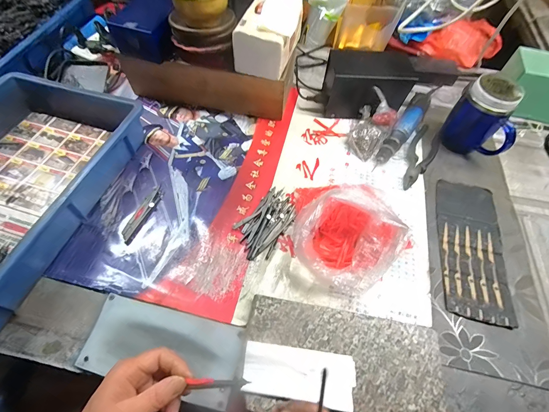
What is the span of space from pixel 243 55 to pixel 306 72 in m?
0.23

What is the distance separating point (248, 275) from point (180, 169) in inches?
9.64

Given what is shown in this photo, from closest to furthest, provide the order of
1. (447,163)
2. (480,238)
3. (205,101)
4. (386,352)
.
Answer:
(386,352)
(480,238)
(447,163)
(205,101)

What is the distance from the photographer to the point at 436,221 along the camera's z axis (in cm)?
49.9

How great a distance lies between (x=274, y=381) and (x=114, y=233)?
0.33 m

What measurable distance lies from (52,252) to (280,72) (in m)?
0.47

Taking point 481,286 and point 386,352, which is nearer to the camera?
point 386,352

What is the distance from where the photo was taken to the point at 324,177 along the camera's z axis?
54.4 centimetres

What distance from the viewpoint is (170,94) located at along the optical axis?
620 millimetres

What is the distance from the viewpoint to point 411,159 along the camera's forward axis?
0.56 meters

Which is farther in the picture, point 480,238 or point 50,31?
point 50,31

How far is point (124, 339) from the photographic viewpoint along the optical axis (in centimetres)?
38.2

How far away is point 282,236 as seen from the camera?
1.558ft

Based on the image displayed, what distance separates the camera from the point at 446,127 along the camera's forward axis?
0.57 meters

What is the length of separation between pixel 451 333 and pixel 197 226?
40.6 cm

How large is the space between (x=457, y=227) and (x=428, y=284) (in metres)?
0.12

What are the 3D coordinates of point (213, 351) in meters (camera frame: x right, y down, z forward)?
(-0.080, 0.191, 0.380)

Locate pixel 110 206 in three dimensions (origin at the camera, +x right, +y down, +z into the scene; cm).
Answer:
(-28.2, 0.1, 50.0)

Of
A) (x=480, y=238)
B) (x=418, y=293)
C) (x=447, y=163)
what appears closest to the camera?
(x=418, y=293)

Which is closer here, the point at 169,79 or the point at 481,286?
the point at 481,286

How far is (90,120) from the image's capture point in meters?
0.62

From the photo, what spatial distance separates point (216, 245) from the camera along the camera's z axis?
464mm

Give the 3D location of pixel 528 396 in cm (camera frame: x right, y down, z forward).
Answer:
(32.0, 24.0, 36.6)
